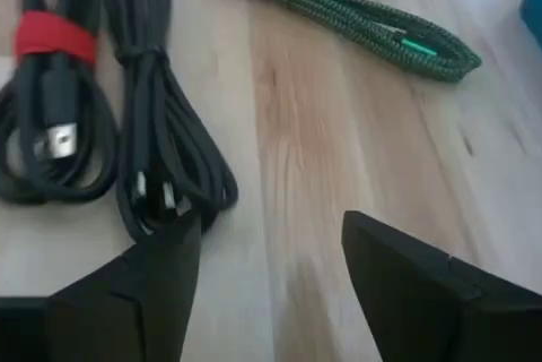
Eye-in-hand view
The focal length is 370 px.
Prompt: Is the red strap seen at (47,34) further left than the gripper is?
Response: Yep

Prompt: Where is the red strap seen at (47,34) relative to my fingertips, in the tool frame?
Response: Left: 81 millimetres, up: 52 millimetres, forward: 46 millimetres

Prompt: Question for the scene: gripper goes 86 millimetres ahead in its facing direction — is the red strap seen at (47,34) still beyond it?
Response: Nope

